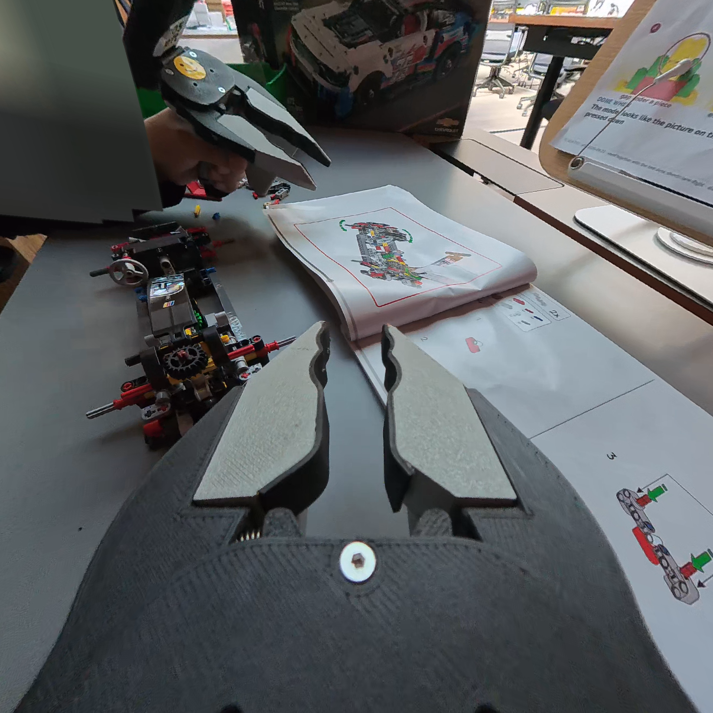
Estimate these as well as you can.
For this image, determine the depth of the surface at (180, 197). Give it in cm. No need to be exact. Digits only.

36

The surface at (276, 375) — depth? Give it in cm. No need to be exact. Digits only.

10

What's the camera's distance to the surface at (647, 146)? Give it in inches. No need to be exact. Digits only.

10

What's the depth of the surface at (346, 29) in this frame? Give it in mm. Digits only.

529

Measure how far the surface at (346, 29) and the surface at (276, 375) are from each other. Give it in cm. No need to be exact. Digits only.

73

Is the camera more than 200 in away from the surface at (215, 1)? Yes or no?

No

